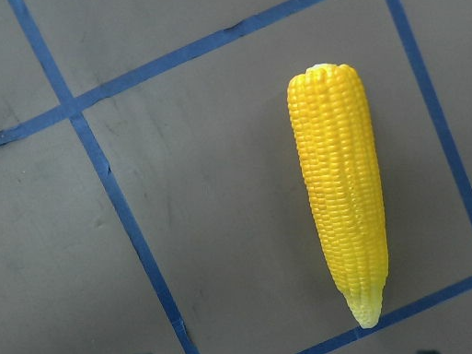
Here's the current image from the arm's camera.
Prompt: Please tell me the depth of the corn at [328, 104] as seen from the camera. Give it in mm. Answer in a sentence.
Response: In camera coordinates, the corn at [328, 104] has a depth of 264 mm.

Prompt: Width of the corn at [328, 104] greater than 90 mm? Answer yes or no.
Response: no

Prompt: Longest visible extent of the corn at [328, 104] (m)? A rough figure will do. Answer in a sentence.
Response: The physical length of the corn at [328, 104] comes to roughly 0.18 m.

